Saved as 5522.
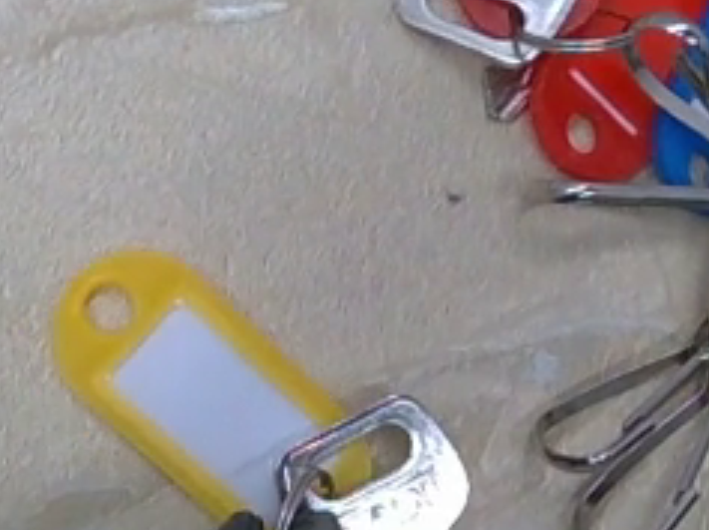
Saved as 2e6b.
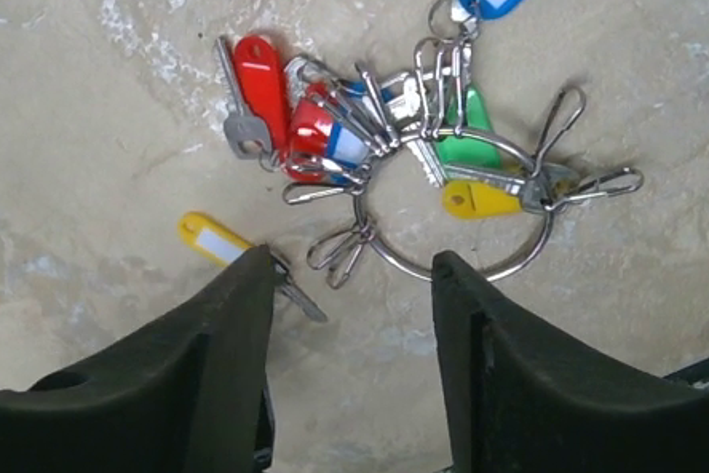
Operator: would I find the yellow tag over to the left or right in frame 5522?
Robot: left
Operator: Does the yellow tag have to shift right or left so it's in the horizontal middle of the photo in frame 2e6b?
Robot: left
